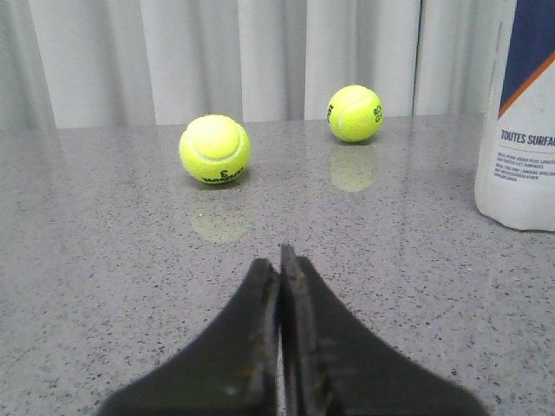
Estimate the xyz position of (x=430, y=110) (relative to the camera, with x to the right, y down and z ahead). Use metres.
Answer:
(0.234, -0.120, 0.656)

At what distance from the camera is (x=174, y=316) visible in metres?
0.251

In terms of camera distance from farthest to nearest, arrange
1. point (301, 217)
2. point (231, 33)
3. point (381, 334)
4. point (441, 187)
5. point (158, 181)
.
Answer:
1. point (231, 33)
2. point (158, 181)
3. point (441, 187)
4. point (301, 217)
5. point (381, 334)

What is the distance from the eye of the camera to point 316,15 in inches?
23.57

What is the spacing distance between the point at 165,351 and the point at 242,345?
0.562 ft

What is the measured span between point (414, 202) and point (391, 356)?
319 mm

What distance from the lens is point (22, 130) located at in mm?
702

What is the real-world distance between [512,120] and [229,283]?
22.1cm

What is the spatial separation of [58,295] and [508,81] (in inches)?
12.94

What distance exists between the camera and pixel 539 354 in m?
0.207

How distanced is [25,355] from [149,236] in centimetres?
13.1

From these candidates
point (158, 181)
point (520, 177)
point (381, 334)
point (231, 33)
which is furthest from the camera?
point (231, 33)

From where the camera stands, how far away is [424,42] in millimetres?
619

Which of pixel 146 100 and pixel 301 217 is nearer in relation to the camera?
pixel 301 217

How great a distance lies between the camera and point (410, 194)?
0.389 metres

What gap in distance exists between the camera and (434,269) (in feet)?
0.914

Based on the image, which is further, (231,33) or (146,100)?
(146,100)

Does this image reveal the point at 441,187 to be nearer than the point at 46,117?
Yes

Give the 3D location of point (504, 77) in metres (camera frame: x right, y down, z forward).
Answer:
(0.152, -0.075, 0.289)

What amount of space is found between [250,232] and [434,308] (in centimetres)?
15.3

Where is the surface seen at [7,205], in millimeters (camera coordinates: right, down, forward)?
(-270, 17, 427)

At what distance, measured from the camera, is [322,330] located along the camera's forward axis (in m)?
0.079

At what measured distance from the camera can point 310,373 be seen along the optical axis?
74mm
